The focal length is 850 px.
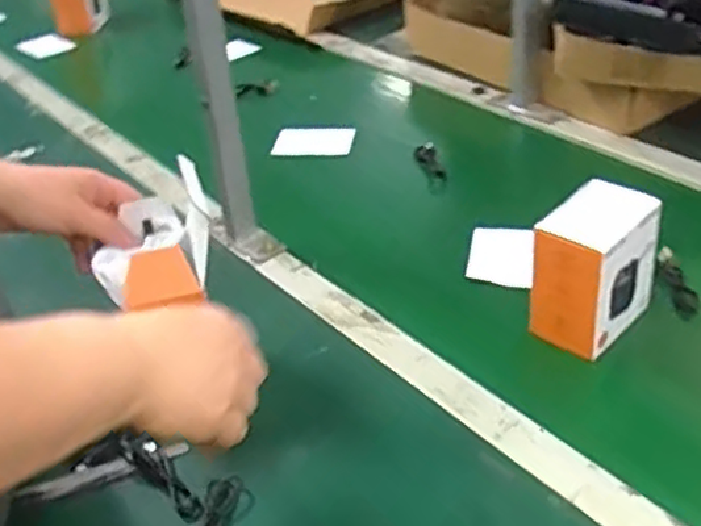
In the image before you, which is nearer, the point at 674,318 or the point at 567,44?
the point at 674,318

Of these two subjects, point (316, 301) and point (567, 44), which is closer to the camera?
point (316, 301)

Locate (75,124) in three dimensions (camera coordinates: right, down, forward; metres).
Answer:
(-0.366, -0.185, 1.125)

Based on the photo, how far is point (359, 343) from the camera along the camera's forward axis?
2.419ft

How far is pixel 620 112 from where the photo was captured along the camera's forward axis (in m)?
1.003

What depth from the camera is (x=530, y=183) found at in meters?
1.062

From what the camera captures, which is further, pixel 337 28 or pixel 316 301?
pixel 337 28

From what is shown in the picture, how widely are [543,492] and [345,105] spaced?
2.536 ft

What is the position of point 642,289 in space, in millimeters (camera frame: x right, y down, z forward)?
(254, 23, 747)

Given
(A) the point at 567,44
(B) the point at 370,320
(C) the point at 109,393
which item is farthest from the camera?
(A) the point at 567,44

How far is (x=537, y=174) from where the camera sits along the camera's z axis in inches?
41.45

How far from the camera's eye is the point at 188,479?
618mm

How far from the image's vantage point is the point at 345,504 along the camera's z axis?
0.584 metres

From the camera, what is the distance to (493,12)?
1105 mm

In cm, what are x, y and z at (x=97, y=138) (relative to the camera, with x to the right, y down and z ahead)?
(-33.3, -16.4, 111.5)

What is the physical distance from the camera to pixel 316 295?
79.9 centimetres

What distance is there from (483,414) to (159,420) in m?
0.285

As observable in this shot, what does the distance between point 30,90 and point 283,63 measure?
0.372 m

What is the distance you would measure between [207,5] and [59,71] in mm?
732

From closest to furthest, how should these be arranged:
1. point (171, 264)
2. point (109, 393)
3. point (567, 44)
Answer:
point (109, 393), point (171, 264), point (567, 44)

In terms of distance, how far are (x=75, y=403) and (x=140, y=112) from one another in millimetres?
1206

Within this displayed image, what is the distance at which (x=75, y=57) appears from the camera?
1429 millimetres

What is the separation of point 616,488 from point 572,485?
0.029 metres
